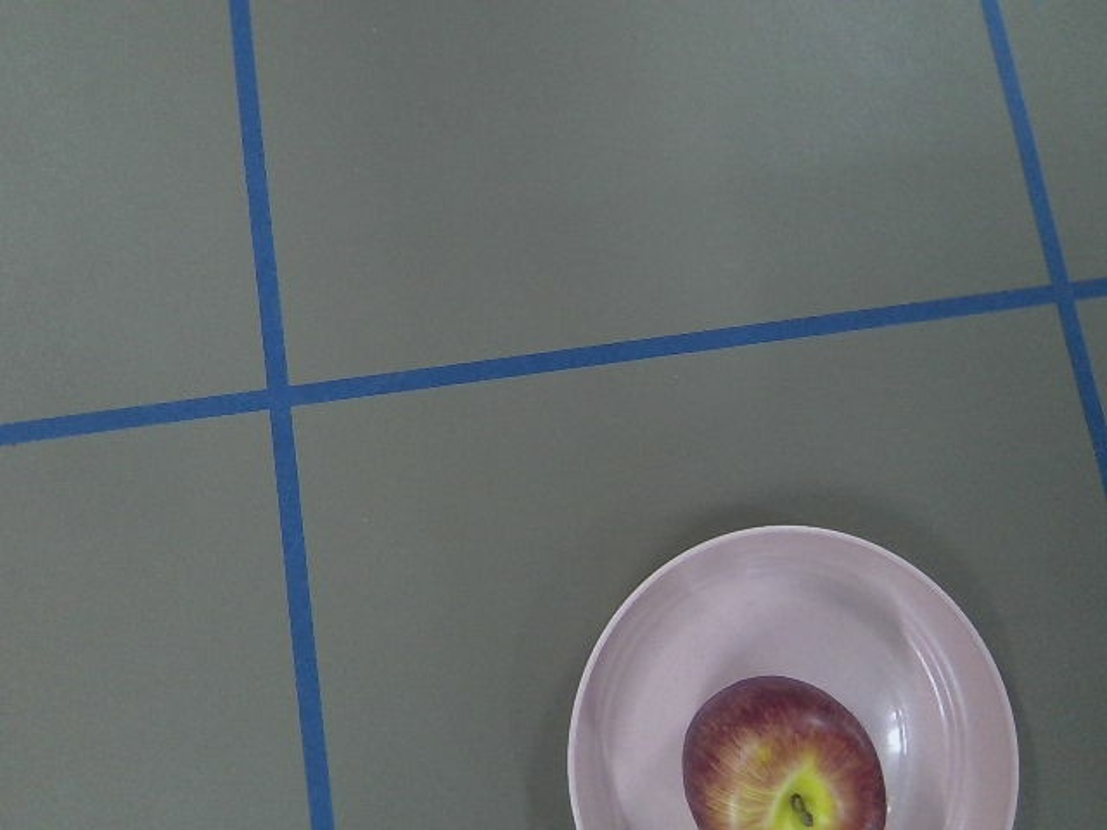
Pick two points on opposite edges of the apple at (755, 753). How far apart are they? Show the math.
Real size ≈ 7.4 cm
Opposite edges: (684, 753), (876, 753)
Size in pixels = 876 - 684 = 192 px
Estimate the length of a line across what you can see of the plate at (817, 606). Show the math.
Real size ≈ 19.1 cm
Opposite edges: (582, 678), (1000, 678)
Size in pixels = 1000 - 582 = 418 px
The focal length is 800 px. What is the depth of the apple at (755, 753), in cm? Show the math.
Distance from the camera = focal length * real size / size in pixels = 800 * 7.4 / 192 = 30.8 cm
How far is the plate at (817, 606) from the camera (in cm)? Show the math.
Distance from the camera = focal length * real size / size in pixels = 800 * 19.1 / 418 = 36.6 cm
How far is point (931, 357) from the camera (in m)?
0.409
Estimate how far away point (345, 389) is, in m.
0.390
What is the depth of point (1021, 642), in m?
0.390
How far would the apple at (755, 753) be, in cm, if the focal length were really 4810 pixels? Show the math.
Distance from the camera = focal length * real size / size in pixels = 4810 * 7.4 / 192 = 185.4 cm
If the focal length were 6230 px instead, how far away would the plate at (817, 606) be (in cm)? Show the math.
Distance from the camera = focal length * real size / size in pixels = 6230 * 19.1 / 418 = 284.7 cm
